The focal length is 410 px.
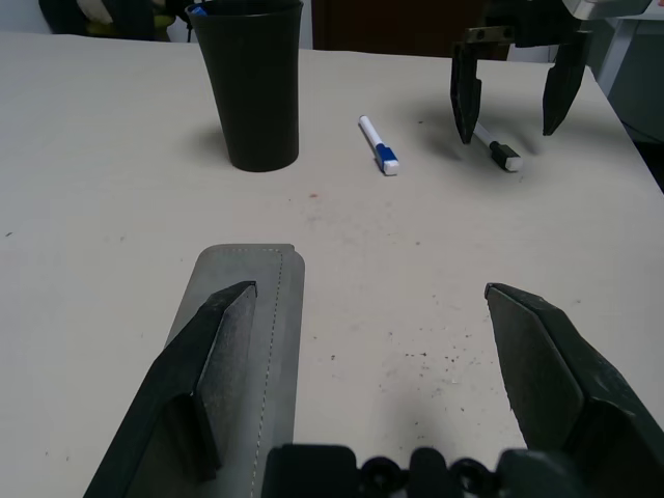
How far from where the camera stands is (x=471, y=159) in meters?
0.36

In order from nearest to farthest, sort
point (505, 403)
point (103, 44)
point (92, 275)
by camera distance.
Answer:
point (505, 403)
point (92, 275)
point (103, 44)

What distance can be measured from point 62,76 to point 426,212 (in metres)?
0.58

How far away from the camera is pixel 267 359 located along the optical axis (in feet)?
0.55

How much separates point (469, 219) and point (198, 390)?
250 mm

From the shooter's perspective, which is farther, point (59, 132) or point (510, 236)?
point (59, 132)

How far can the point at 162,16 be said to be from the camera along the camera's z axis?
4.859 ft

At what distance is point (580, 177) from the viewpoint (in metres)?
0.33

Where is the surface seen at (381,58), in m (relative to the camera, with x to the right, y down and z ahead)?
(0.075, -0.296, 0.620)

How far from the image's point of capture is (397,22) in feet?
6.04

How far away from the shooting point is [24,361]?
0.648ft

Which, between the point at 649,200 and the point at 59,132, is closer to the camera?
the point at 649,200

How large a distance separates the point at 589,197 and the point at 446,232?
0.414 ft

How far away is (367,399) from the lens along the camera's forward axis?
181 mm

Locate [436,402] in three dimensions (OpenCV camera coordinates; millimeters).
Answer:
(46, 67, 180)

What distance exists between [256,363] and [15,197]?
0.28m

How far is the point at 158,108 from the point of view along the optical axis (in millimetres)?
466

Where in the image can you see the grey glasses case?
(280, 342)
